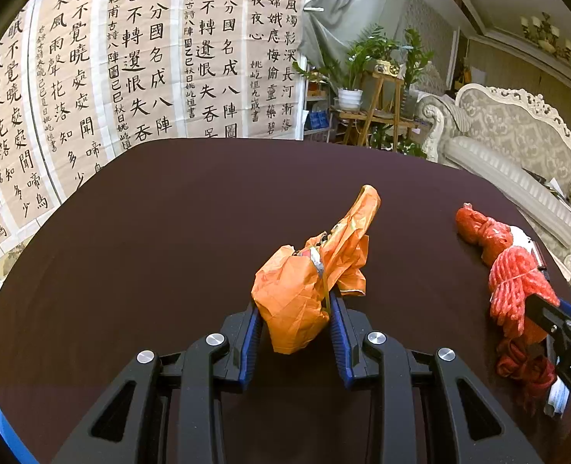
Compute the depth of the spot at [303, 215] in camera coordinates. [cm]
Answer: About 22.9 centimetres
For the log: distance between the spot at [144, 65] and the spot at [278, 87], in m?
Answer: About 0.636 metres
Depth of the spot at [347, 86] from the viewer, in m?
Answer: About 1.187 metres
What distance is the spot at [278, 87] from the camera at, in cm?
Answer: About 98.7 centimetres
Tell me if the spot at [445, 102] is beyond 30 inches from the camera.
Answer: Yep
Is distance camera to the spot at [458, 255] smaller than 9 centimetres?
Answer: Nope
